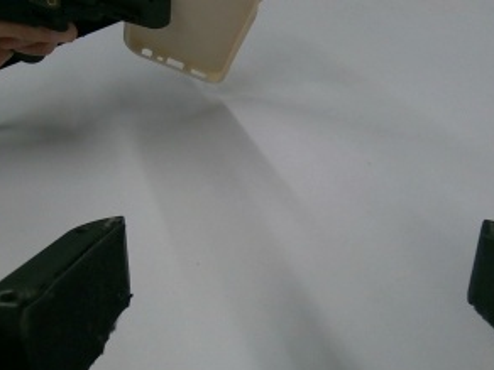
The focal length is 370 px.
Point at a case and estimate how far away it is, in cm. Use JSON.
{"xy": [192, 39], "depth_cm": 26.5}
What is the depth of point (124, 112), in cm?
34.2
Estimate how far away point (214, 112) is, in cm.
31.0
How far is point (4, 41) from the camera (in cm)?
25.3
